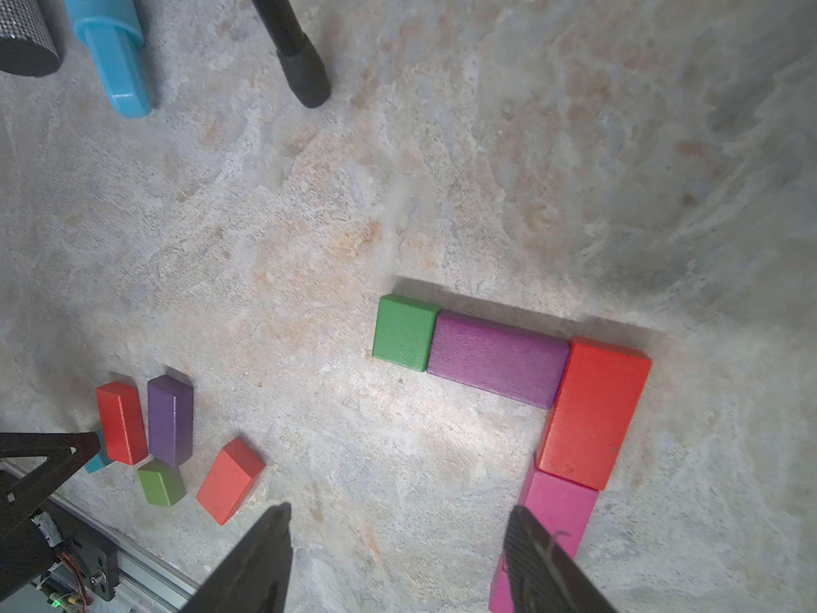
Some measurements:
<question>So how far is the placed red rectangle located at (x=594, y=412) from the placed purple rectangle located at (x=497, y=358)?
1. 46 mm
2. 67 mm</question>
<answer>1</answer>
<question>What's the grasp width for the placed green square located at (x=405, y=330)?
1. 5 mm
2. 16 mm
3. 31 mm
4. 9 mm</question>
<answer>3</answer>
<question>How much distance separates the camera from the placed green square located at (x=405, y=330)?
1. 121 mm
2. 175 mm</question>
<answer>2</answer>
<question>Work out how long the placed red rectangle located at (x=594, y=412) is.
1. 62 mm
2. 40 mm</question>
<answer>1</answer>
